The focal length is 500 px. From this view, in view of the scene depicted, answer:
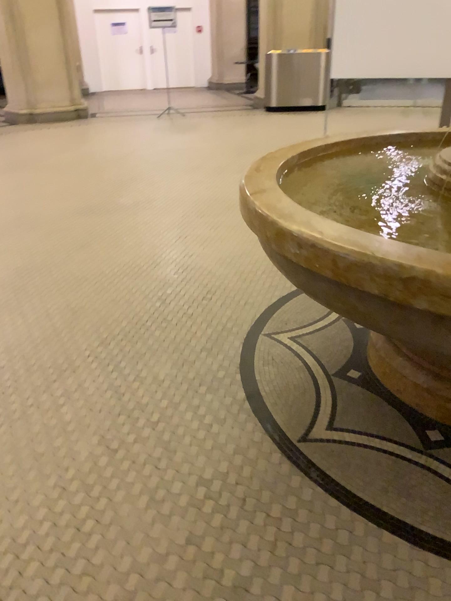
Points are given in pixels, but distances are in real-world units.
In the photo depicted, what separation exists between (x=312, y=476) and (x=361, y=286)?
72cm

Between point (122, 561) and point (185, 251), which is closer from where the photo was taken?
point (122, 561)

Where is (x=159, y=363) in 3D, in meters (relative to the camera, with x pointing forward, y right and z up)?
(2.15, -0.28, -0.30)

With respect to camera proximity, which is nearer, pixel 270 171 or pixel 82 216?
pixel 270 171

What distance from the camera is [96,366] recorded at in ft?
7.04

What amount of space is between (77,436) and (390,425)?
3.64 feet

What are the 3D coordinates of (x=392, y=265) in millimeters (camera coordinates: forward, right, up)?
(1100, 371, 63)

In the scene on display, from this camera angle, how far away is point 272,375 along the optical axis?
6.74 ft

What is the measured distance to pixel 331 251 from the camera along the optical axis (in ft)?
3.96

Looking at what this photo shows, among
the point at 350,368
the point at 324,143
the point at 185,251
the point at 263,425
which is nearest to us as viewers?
the point at 263,425

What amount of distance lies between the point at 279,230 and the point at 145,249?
7.00 ft

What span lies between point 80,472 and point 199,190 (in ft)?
11.1

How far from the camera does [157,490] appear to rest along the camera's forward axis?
1544 mm

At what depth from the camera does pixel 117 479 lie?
1.59m

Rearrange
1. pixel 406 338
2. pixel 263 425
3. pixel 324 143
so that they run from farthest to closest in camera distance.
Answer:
1. pixel 324 143
2. pixel 263 425
3. pixel 406 338

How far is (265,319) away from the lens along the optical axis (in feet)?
7.79

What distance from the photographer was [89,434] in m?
1.77

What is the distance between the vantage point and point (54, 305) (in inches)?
105

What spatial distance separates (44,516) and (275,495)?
2.25 feet

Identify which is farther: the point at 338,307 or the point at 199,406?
the point at 199,406

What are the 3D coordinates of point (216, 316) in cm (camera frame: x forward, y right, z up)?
(251, -4, -12)

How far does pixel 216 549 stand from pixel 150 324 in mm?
1284

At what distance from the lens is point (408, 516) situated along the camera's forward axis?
1424mm
